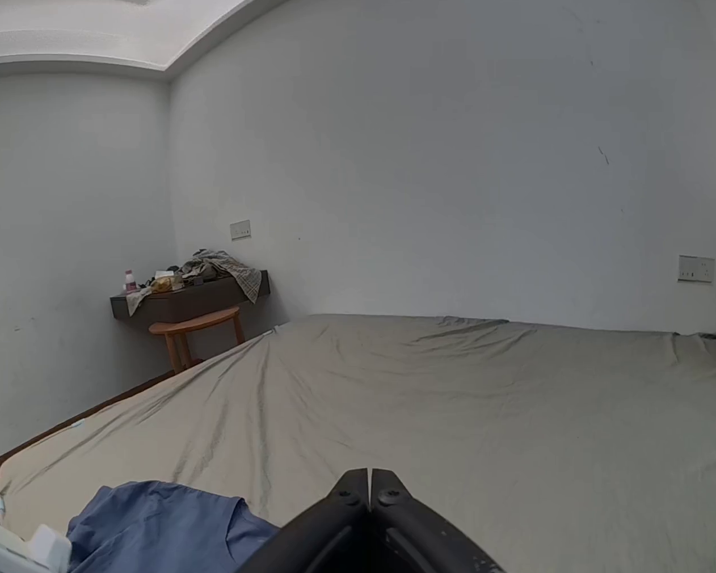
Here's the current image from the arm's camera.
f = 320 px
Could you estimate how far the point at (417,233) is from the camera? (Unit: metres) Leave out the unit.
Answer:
1.31
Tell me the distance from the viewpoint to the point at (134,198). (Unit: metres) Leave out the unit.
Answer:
1.90
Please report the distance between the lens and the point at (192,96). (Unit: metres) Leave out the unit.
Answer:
1.90
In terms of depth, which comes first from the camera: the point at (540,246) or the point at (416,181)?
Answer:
point at (540,246)
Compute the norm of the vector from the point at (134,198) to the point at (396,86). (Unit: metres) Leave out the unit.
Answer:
1.86
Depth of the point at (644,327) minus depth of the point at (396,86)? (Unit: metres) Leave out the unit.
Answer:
-0.35
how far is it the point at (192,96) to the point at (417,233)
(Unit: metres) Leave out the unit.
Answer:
1.94
